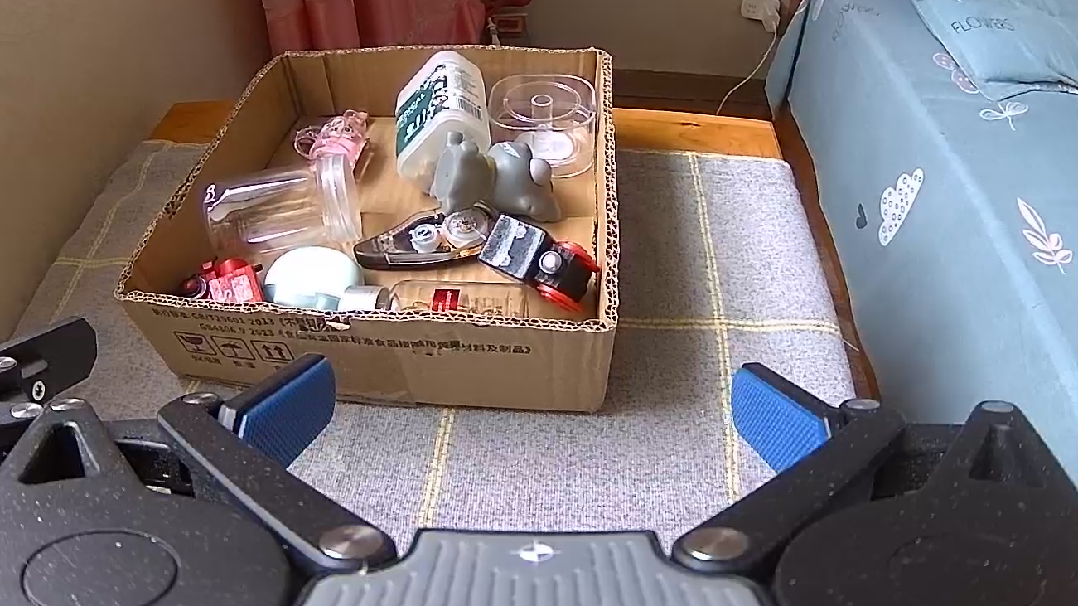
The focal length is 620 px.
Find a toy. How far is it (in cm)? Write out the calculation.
Position in the image: (503, 177)
Opposite edges: (436, 171), (551, 181)
Apparent size = sqrt((551 - 436)**2 + (181 - 171)**2) = 115 px
Actual size ~ 6.6 cm
Distance from the camera = focal length * actual size / apparent size = 620 * 6.6 / 115 = 35.6 cm
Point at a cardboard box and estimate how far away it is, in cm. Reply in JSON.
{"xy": [388, 356], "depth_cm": 26.9}
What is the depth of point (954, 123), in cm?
69.1
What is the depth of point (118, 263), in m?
0.363
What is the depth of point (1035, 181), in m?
0.601
